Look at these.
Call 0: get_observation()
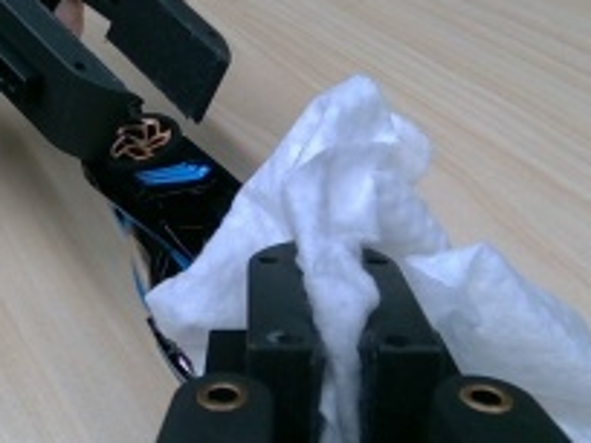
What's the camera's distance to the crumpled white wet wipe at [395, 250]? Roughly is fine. Along the camera's viewing axis, the crumpled white wet wipe at [395, 250] is 10 centimetres out.
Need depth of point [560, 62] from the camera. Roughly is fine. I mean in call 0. The estimated depth of point [560, 62] from the camera is 29 centimetres.
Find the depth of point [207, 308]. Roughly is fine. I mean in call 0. From the lens, point [207, 308] is about 9 centimetres away.
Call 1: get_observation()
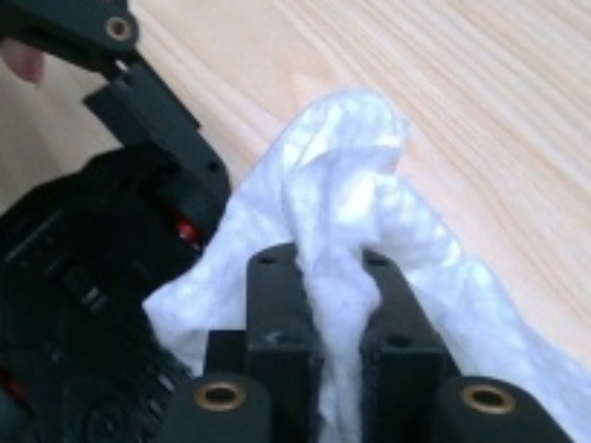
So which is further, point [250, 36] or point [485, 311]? In terms of distance to the camera, between point [250, 36] and point [485, 311] the larger belongs to point [250, 36].
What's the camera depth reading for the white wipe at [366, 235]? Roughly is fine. Measured from the camera, the white wipe at [366, 235] is 9 centimetres away.
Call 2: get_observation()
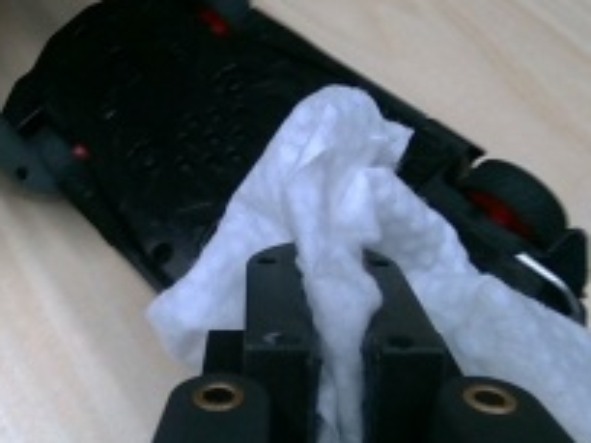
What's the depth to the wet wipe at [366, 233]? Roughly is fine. Measured from the camera, the wet wipe at [366, 233] is 9 centimetres away.
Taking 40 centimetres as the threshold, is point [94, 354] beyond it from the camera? No
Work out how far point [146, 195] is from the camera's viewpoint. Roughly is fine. Point [146, 195] appears at a camera distance of 14 centimetres.
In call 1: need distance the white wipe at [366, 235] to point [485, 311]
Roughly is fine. Point [485, 311] lies at a distance from the white wipe at [366, 235] of about 2 centimetres.
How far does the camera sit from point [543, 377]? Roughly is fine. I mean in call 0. The image puts point [543, 377] at a depth of 9 centimetres.
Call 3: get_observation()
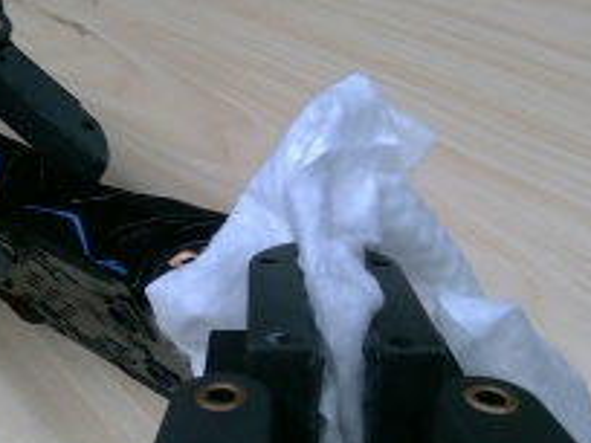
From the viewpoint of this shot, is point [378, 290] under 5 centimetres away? No
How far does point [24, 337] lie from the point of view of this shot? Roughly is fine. Relative to the camera, point [24, 337] sits at a depth of 20 centimetres.
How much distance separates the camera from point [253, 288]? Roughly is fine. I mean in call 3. The estimated depth of point [253, 288] from the camera is 9 centimetres.
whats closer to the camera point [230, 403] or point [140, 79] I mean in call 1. Of point [230, 403] and point [140, 79], the one in front from the camera's view is point [230, 403].
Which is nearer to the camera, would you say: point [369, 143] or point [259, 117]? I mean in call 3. Point [369, 143] and point [259, 117] differ in depth, and the closer of them is point [369, 143].
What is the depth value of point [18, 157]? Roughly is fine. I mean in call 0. The camera's distance to point [18, 157] comes out to 26 centimetres.
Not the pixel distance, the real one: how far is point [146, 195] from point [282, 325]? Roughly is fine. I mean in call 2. The distance from point [146, 195] to point [282, 325] is 7 centimetres.
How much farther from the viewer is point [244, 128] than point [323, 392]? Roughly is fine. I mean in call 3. The depth gap between point [323, 392] and the farther point [244, 128] is 18 centimetres.
